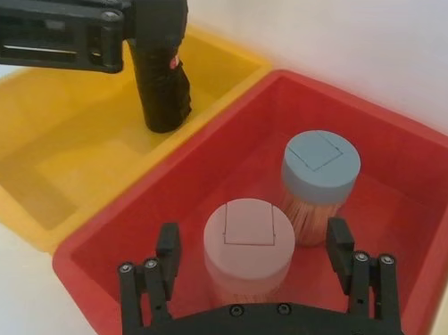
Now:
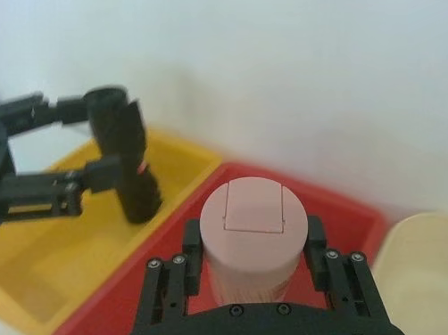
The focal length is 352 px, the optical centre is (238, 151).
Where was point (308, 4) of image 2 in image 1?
out of view
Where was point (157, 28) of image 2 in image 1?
out of view
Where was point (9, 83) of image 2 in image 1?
out of view
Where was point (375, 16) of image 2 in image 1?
out of view
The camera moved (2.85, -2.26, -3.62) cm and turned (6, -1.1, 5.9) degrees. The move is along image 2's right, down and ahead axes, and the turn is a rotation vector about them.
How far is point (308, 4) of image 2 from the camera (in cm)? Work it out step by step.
In image 1: out of view, so can't triangulate
Depth ≈ 26.3 cm
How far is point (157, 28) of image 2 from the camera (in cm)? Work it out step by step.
In image 1: out of view, so can't triangulate
Depth ≈ 34.3 cm
